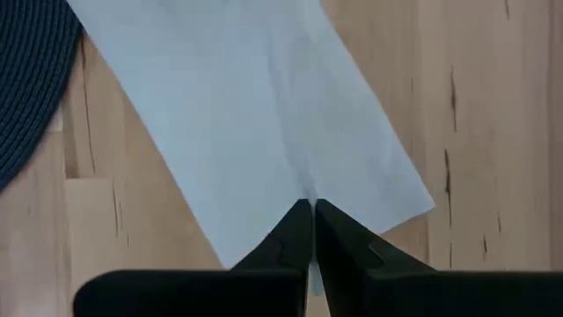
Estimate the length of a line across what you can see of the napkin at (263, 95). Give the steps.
Actual span: about 12.3 cm
Opposite edges: (162, 156), (345, 48)
Span in pixels = sqrt((345 - 162)^2 + (156 - 48)^2) = 212 px
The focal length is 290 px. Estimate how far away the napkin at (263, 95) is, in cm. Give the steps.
Distance from the camera = focal length * actual span / span in pixels = 290 * 12.3 / 212 = 16.8 cm
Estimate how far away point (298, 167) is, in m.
0.16
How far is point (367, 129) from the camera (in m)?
0.16
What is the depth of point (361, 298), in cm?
5.9
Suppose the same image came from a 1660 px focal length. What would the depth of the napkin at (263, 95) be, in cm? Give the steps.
Distance from the camera = focal length * actual span / span in pixels = 1660 * 12.3 / 212 = 96.3 cm
